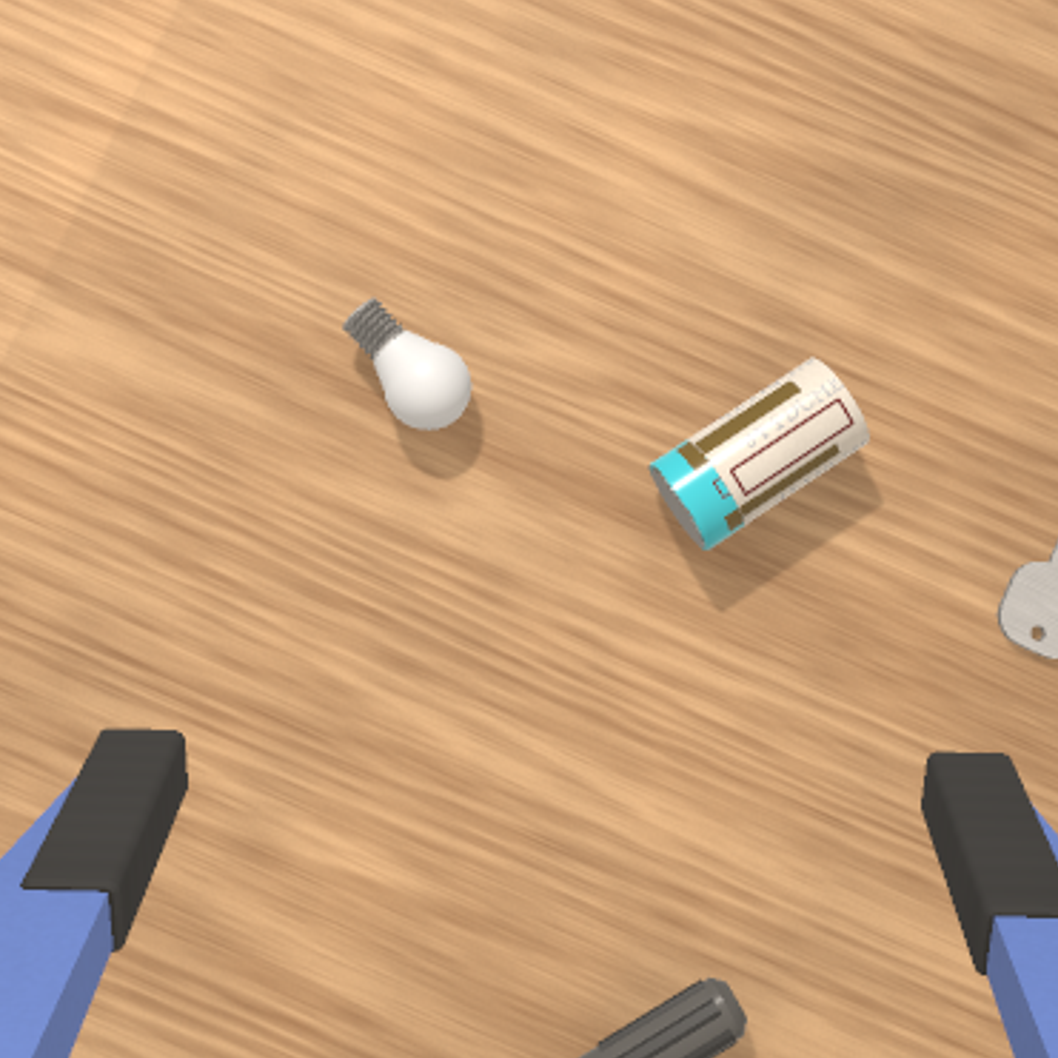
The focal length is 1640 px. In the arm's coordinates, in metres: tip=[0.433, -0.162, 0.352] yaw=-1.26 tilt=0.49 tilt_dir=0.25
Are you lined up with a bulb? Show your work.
Bulb: at (412, 369)
Going straight down, the gripper lands at: (522, 698)
Gap right in the picture: about -0.031 m
Gap up in the picture: about 0.080 m
Picture right, in the arm's axes = (cos(yaw), sin(yaw)) = (cos(-1.26), sin(-1.26)) = (0.306, -0.952)
Picture up, in the arm's axes = (-sin(yaw), cos(yaw)) = (0.952, 0.306)
Move = gap right * picture right + gap up * picture up = -0.031 * (0.306, -0.952) + 0.080 * (0.952, 0.306) = (0.067, 0.054) m
Target = tip + move = (0.433, -0.162) + (0.067, 0.054) = (0.500, -0.108) m
Length of the move = sqrt(0.067^2 + 0.054^2) = 0.086 m
Lined up (within 0.02 m)? 0.086 >= 0.02, so no
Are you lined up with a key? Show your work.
Key: at (1056, 580)
Going straight down, the gripper lands at: (522, 698)
Gap right in the picture: about 0.136 m
Gap up in the picture: about 0.035 m
Picture right, in the arm's axes = (cos(yaw), sin(yaw)) = (cos(-1.26), sin(-1.26)) = (0.306, -0.952)
Picture up, in the arm's axes = (-sin(yaw), cos(yaw)) = (0.952, 0.306)
Move = gap right * picture right + gap up * picture up = 0.136 * (0.306, -0.952) + 0.035 * (0.952, 0.306) = (0.075, -0.119) m
Target = tip + move = (0.433, -0.162) + (0.075, -0.119) = (0.508, -0.281) m
Length of the move = sqrt(0.075^2 + (-0.119)^2) = 0.141 m
Lined up (within 0.02 m)? 0.141 >= 0.02, so no
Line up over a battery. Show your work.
Battery: at (759, 452)
Going straight down, the gripper lands at: (522, 698)
Gap right in the picture: about 0.055 m
Gap up in the picture: about 0.062 m
Picture right, in the arm's axes = (cos(yaw), sin(yaw)) = (cos(-1.26), sin(-1.26)) = (0.306, -0.952)
Picture up, in the arm's axes = (-sin(yaw), cos(yaw)) = (0.952, 0.306)
Move = gap right * picture right + gap up * picture up = 0.055 * (0.306, -0.952) + 0.062 * (0.952, 0.306) = (0.076, -0.033) m
Target = tip + move = (0.433, -0.162) + (0.076, -0.033) = (0.509, -0.195) m
Length of the move = sqrt(0.076^2 + (-0.033)^2) = 0.083 m
Lined up to begin with (within 0.02 m)? 0.083 >= 0.02, so no
